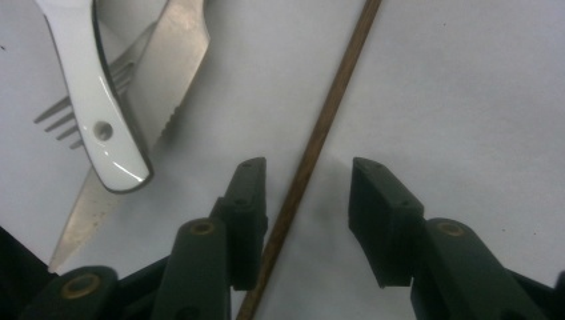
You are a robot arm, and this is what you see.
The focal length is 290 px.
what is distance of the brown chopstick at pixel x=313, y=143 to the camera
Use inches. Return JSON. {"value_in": 4.6}
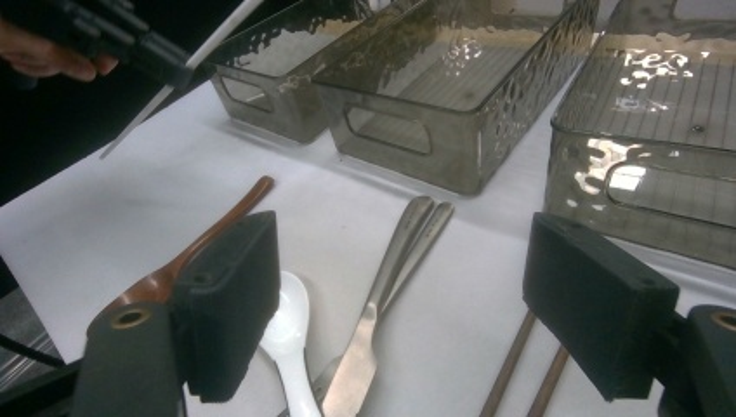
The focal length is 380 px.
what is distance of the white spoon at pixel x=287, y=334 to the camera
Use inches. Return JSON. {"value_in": 8.9}
